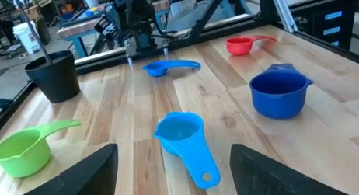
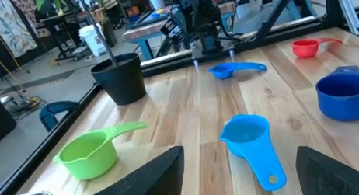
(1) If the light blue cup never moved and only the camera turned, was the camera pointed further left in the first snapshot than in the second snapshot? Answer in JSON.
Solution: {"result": "no"}
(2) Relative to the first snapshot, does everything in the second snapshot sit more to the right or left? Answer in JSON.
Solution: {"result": "right"}
